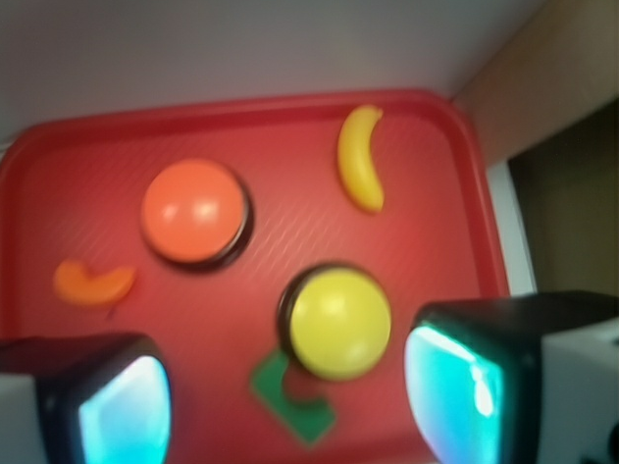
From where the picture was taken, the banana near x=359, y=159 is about 10.3 inches away.
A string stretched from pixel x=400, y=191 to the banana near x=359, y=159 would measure 2.1 inches.
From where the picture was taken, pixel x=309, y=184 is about 10.9 inches away.
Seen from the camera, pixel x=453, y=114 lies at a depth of 11.4 inches.
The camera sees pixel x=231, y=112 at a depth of 10.5 inches.
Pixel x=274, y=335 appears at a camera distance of 9.8 inches.
